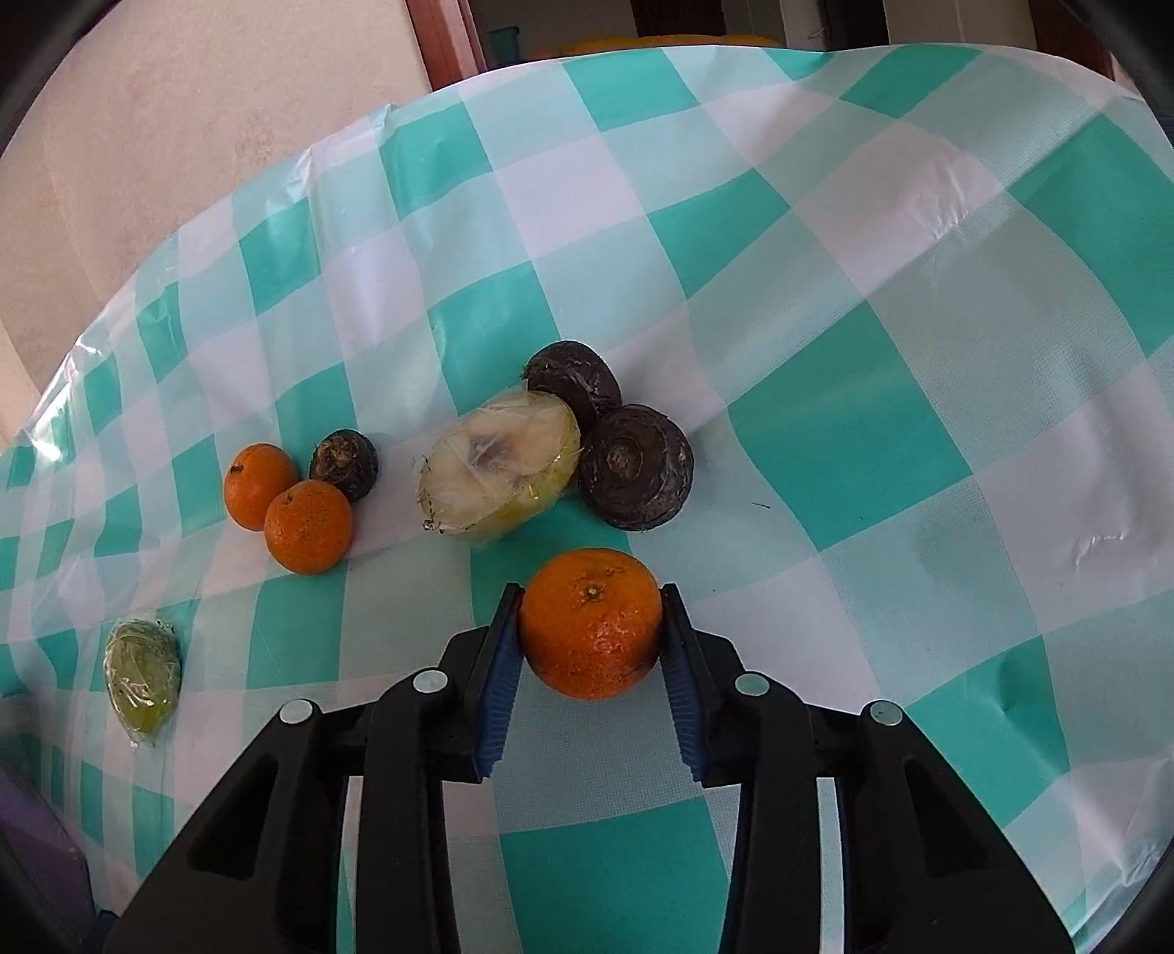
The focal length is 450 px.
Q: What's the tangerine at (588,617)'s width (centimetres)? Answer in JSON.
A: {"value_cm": 3.4}
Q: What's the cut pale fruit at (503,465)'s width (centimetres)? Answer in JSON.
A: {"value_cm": 5.9}
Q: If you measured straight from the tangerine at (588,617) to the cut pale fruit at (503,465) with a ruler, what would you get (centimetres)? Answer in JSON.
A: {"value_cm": 6.5}
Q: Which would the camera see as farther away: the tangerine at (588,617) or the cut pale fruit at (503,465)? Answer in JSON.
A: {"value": "cut pale fruit"}
